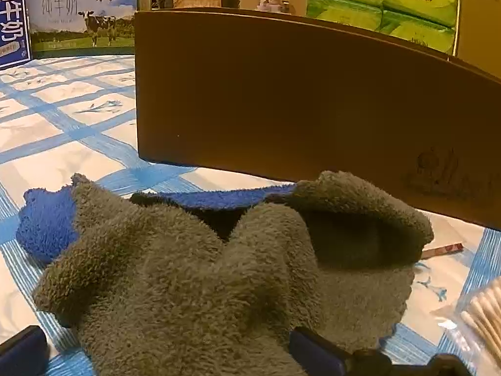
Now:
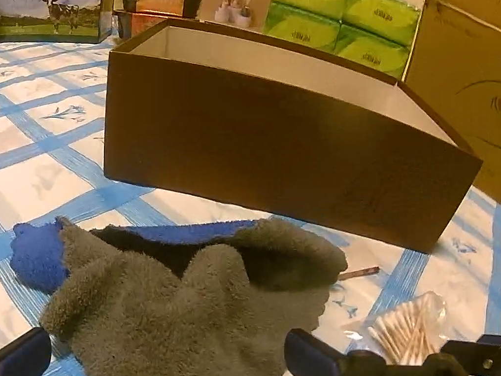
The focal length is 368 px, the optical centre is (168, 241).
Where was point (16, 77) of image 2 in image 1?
[52, 82]
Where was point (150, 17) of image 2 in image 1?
hidden
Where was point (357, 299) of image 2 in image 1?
[445, 280]
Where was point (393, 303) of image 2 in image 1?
[485, 282]
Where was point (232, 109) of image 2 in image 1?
[277, 63]
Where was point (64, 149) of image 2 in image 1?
[96, 136]
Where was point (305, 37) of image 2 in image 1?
[347, 22]
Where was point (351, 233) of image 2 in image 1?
[428, 210]
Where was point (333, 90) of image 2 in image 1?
hidden
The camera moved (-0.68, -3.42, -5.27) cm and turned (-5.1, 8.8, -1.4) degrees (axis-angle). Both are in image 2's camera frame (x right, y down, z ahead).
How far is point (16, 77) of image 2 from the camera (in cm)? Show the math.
Match in image 1: (52, 82)
Lens distortion: too large to triangulate
Depth by eye ≈ 52.5 cm
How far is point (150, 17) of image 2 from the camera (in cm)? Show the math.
Match in image 1: hidden, so can't triangulate
Depth by eye ≈ 67.6 cm
